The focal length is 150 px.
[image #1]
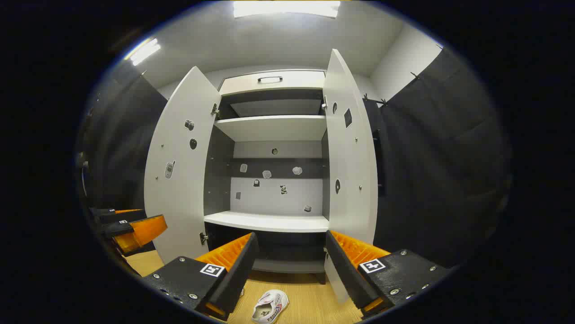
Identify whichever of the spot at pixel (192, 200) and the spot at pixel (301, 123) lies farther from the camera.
spot at pixel (301, 123)
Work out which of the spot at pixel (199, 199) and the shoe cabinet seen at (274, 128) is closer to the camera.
spot at pixel (199, 199)
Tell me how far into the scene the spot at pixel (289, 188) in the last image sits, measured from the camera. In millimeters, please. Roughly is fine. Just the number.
778
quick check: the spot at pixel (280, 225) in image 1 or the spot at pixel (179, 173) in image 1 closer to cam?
spot at pixel (179, 173) in image 1
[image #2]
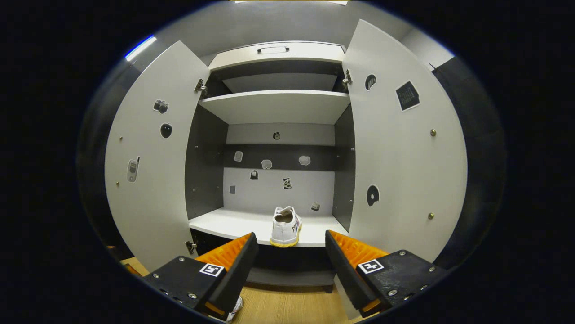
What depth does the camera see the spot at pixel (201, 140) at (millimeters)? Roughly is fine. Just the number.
444
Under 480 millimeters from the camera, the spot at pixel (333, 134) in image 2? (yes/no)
No.
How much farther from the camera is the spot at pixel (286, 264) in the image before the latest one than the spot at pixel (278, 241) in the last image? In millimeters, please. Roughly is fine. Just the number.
192
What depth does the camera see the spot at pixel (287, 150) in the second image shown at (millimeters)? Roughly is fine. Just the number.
639
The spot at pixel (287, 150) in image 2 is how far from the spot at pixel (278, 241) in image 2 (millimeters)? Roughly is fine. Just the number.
443
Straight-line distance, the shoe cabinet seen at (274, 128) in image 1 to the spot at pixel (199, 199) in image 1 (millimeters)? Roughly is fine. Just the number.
472
